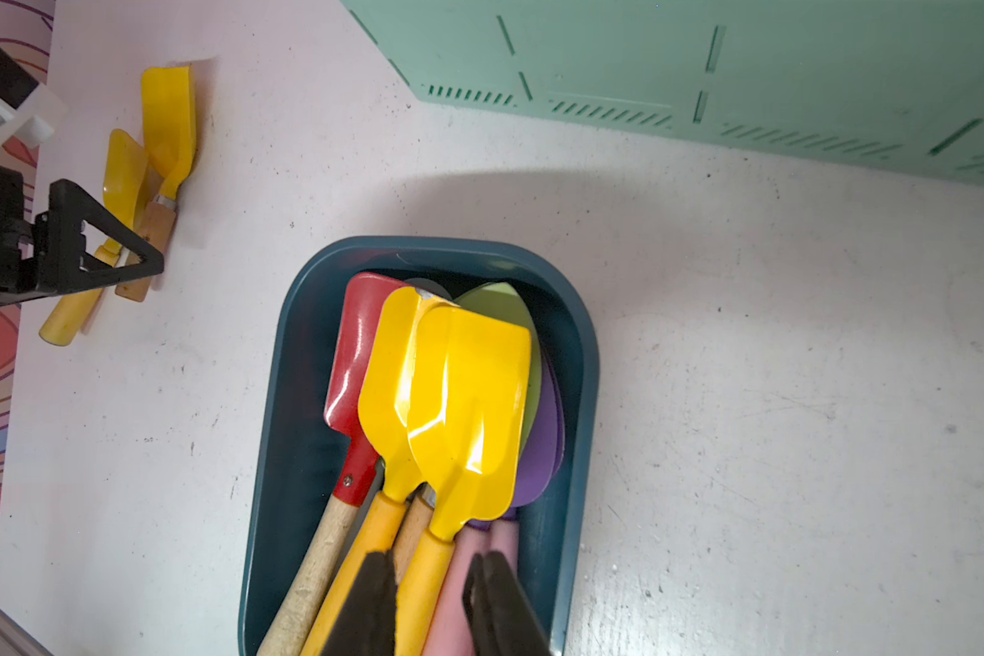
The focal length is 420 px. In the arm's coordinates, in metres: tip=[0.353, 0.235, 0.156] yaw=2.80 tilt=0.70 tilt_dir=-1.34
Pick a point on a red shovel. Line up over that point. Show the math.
Red shovel: at (369, 287)
Spot straight below the gripper: (546, 476)
Offset right in the image ≈ -0.090 m
Offset up in the image ≈ 0.089 m
Image right, in the arm's axes = (cos(yaw), sin(yaw)) = (cos(2.80), sin(2.80)) = (-0.942, 0.335)
Image up, in the arm's axes = (-sin(yaw), cos(yaw)) = (-0.335, -0.942)
Move = offset right * image right + offset up * image up = -0.090 * (-0.942, 0.335) + 0.089 * (-0.335, -0.942) = (0.055, -0.114) m
Goal = tip + move = (0.353, 0.235) + (0.055, -0.114) = (0.408, 0.121) m
Distance to move = sqrt(0.055^2 + (-0.114)^2) = 0.127 m
Lined up before the move (within 0.02 m)? 0.127 >= 0.02, so no
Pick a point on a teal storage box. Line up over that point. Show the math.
Teal storage box: at (302, 451)
Spot straight below the gripper: (546, 476)
Offset right in the image ≈ -0.146 m
Offset up in the image ≈ 0.002 m
Image right, in the arm's axes = (cos(yaw), sin(yaw)) = (cos(2.80), sin(2.80)) = (-0.942, 0.335)
Image up, in the arm's axes = (-sin(yaw), cos(yaw)) = (-0.335, -0.942)
Move = offset right * image right + offset up * image up = -0.146 * (-0.942, 0.335) + 0.002 * (-0.335, -0.942) = (0.137, -0.051) m
Goal = tip + move = (0.353, 0.235) + (0.137, -0.051) = (0.490, 0.184) m
Distance to move = sqrt(0.137^2 + (-0.051)^2) = 0.146 m
Lined up before the move (within 0.02 m)? 0.146 >= 0.02, so no
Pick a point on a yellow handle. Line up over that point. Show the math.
Yellow handle: at (381, 524)
Spot straight below the gripper: (546, 476)
Offset right in the image ≈ -0.081 m
Offset up in the image ≈ -0.027 m
Image right, in the arm's axes = (cos(yaw), sin(yaw)) = (cos(2.80), sin(2.80)) = (-0.942, 0.335)
Image up, in the arm's axes = (-sin(yaw), cos(yaw)) = (-0.335, -0.942)
Move = offset right * image right + offset up * image up = -0.081 * (-0.942, 0.335) + (-0.027) * (-0.335, -0.942) = (0.085, -0.002) m
Goal = tip + move = (0.353, 0.235) + (0.085, -0.002) = (0.438, 0.233) m
Distance to move = sqrt(0.085^2 + (-0.002)^2) = 0.085 m
Lined up before the move (within 0.02 m)? 0.085 >= 0.02, so no
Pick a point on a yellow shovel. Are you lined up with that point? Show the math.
Yellow shovel: at (168, 97)
Spot straight below the gripper: (546, 476)
Offset right in the image ≈ -0.311 m
Offset up in the image ≈ 0.266 m
Image right, in the arm's axes = (cos(yaw), sin(yaw)) = (cos(2.80), sin(2.80)) = (-0.942, 0.335)
Image up, in the arm's axes = (-sin(yaw), cos(yaw)) = (-0.335, -0.942)
Move = offset right * image right + offset up * image up = -0.311 * (-0.942, 0.335) + 0.266 * (-0.335, -0.942) = (0.204, -0.355) m
Goal = tip + move = (0.353, 0.235) + (0.204, -0.355) = (0.557, -0.120) m
Distance to move = sqrt(0.204^2 + (-0.355)^2) = 0.409 m
Lined up (within 0.02 m)? 0.409 >= 0.02, so no
